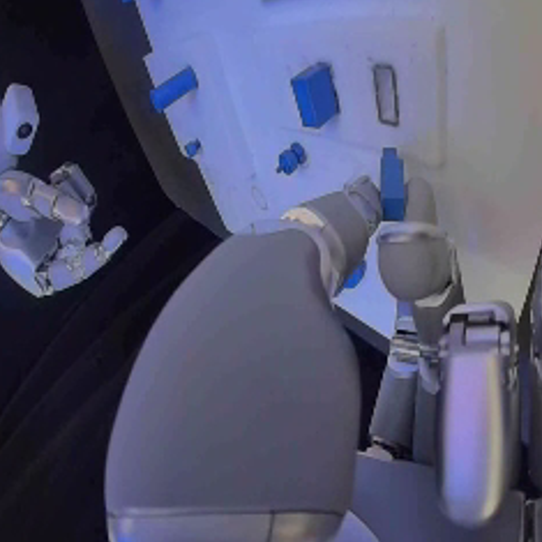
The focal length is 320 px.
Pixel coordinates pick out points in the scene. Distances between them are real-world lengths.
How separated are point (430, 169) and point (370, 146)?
0.037 metres

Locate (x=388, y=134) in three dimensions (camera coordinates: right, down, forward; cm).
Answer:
(5.6, -5.5, 14.4)

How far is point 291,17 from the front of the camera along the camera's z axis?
0.502 ft

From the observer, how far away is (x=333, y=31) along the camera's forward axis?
0.133 meters

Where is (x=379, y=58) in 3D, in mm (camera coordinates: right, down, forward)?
(44, -76, 123)

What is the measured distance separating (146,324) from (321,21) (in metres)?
0.870

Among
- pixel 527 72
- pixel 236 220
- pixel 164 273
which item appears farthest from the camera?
pixel 164 273

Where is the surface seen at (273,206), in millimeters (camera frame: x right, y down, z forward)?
(2, -52, 317)

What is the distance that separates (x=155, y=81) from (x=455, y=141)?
332 mm

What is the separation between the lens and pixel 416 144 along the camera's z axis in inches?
5.29

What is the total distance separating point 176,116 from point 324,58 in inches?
9.53

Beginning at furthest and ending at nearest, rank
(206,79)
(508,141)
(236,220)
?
(236,220) → (206,79) → (508,141)

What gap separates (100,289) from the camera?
1.109 metres

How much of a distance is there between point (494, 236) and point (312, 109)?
0.107 m

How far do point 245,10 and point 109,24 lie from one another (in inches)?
14.77

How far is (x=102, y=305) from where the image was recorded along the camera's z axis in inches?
41.20

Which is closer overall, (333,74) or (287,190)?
(333,74)

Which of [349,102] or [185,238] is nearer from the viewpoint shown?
[349,102]

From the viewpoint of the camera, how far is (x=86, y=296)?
1100 millimetres

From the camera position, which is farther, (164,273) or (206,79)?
(164,273)

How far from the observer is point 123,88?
54.1 cm

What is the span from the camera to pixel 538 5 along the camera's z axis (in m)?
0.063

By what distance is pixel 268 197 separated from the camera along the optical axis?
312mm
